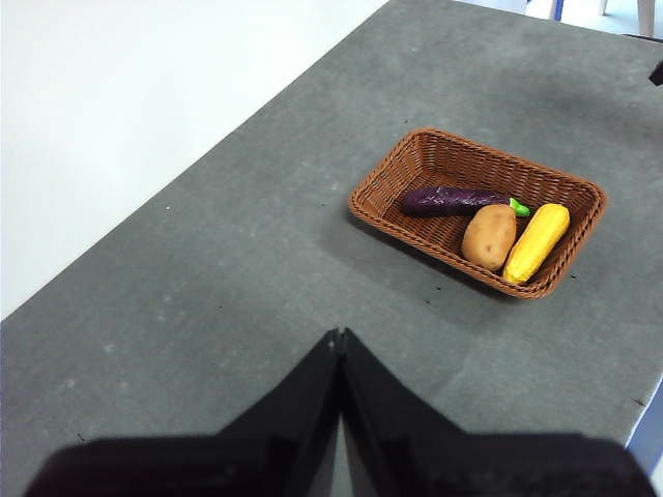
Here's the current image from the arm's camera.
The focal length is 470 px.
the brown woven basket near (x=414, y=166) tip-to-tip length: 287 mm
